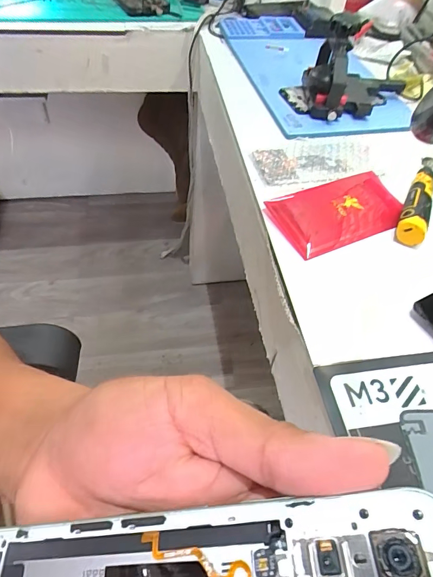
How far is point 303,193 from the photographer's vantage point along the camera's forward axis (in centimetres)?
45.3

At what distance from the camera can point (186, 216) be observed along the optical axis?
119.8cm

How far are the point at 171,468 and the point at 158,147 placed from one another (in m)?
1.320

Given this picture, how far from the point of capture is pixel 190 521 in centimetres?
12.3

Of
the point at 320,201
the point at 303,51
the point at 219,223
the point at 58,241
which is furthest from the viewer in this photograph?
the point at 58,241

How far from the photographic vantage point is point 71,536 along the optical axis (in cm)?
13.3

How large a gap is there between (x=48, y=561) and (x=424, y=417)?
0.899ft

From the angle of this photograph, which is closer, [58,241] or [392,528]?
[392,528]

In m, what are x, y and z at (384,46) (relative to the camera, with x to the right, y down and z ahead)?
(0.298, -0.429, 0.688)

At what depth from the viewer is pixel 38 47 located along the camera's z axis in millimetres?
689

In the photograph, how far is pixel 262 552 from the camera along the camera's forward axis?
0.111 meters

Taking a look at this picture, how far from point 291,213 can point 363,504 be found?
0.346 meters

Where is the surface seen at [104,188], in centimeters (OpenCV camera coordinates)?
(-43.7, -39.2, 152.3)

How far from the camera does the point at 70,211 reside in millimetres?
1537

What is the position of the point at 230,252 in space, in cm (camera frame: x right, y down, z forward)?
(4.6, -11.9, 129.7)

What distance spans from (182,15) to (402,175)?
0.569 metres

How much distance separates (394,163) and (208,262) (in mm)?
909

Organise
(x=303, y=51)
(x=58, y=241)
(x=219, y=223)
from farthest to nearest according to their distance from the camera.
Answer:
(x=58, y=241), (x=219, y=223), (x=303, y=51)

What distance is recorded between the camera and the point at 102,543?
5.06 inches

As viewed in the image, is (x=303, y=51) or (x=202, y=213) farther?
(x=202, y=213)

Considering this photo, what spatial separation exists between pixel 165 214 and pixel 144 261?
23.2 centimetres

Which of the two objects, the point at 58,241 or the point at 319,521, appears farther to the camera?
the point at 58,241

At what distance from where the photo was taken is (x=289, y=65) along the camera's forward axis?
688mm
